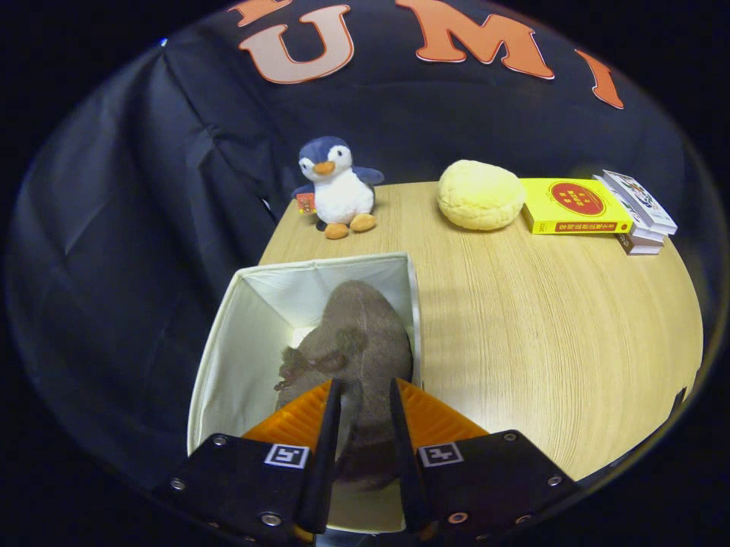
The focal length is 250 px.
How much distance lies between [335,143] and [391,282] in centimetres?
32.1

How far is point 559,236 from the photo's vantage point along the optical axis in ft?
1.256

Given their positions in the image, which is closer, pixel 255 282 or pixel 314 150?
pixel 255 282

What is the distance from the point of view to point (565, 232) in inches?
14.63

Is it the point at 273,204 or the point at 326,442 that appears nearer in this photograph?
the point at 326,442

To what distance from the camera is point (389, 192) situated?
1.930 feet

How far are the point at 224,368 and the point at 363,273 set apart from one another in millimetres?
174

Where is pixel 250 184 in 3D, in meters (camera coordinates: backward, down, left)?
(-0.746, -0.352, 0.391)

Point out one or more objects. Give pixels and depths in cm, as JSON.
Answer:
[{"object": "tabletop", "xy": [541, 334], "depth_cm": 28.6}]

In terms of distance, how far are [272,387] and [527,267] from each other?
0.441m

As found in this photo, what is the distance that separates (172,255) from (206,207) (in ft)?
0.670

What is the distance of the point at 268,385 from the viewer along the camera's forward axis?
262mm

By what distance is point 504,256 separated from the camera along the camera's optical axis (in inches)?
15.30

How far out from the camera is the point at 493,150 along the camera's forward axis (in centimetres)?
51.3

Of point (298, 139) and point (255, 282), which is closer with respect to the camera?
point (255, 282)

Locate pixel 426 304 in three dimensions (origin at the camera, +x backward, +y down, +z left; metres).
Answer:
(-0.368, 0.053, -0.093)

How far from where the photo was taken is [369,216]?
0.486m

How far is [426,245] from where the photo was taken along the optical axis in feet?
1.461
